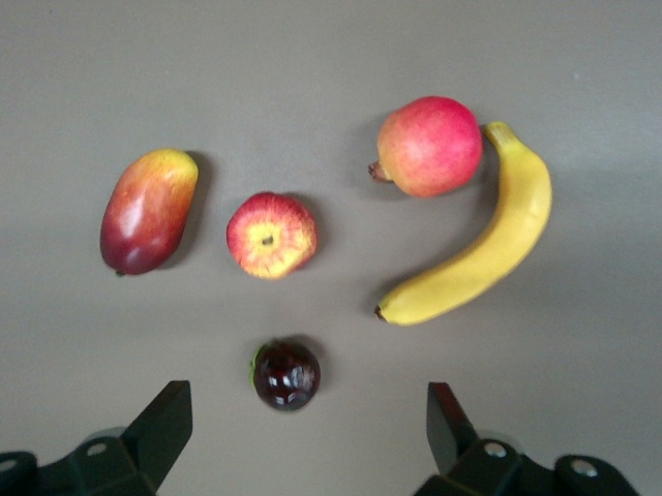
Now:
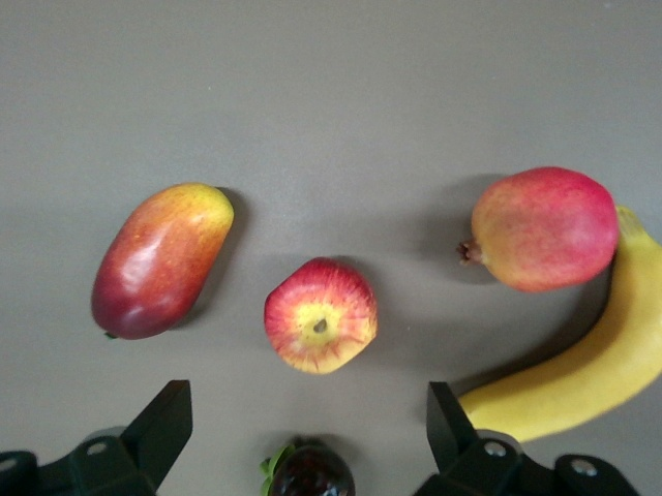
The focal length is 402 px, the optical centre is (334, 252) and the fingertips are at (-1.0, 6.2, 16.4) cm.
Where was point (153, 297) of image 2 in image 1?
[145, 238]
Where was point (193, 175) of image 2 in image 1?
[165, 143]
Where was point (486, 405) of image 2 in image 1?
[407, 290]
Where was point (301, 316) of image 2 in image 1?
[252, 234]
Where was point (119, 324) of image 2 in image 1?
[124, 263]
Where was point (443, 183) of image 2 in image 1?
[359, 122]
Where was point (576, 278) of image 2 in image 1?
[449, 178]
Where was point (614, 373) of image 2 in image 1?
[498, 251]
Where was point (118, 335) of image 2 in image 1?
[125, 272]
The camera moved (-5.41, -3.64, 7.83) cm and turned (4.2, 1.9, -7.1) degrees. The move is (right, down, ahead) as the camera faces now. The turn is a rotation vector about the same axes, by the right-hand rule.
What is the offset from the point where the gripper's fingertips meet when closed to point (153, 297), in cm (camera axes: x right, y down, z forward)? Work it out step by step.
Same point in image 1: (145, 238)
Lens distortion: small
Corrected for the turn = (145, 238) rotated by (-4.2, -1.9, 7.1) degrees = (130, 243)
Shift in y = 243 − 297 = -54 px
Pixels from centre = 243 − 252 = -9 px
Depth = (focal length × move down − pixels from centre × move ahead) / shift = (402 × (-3.64) − (-9) × 7.83) / (-54) = (-1463.28 − (-70.47)) / (-54) = -1392.81 / (-54) = 25.8 cm
Right of the camera = (x − centre x) × depth / focal length = (153 − 334) × 25.8 / 402 = -11.6 cm
Down from the camera = (y − centre y) × depth / focal length = (297 − 252) × 25.8 / 402 = 2.9 cm
From the fingertips = (right, down, depth) − fingertips = (-11.6, 2.9, 25.8) − (-1.0, 6.2, 16.4) = (-10.6, -3.3, 9.4) cm
Would closing now pinch that exact spot? no
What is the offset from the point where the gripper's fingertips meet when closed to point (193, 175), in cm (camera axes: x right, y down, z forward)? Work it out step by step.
Same point in image 1: (165, 143)
Lens distortion: small
Corrected for the turn = (165, 143) rotated by (-4.2, -1.9, 7.1) degrees = (165, 152)
Shift in x = 165 − 193 = -28 px
Pixels from centre = 165 − 334 = -169 px
Depth = (focal length × move right − pixels from centre × move ahead) / shift = (402 × (-5.41) − (-169) × 7.83) / (-28) = (-2174.82 − (-1323.27)) / (-28) = -851.55 / (-28) = 30.4 cm
Right of the camera = (x − centre x) × depth / focal length = (193 − 334) × 30.4 / 402 = -10.7 cm
Down from the camera = (y − centre y) × depth / focal length = (175 − 252) × 30.4 / 402 = -5.8 cm
From the fingertips = (right, down, depth) − fingertips = (-10.7, -5.8, 30.4) − (-1.0, 6.2, 16.4) = (-9.7, -12.0, 14.0) cm
Would closing now pinch that exact spot? no
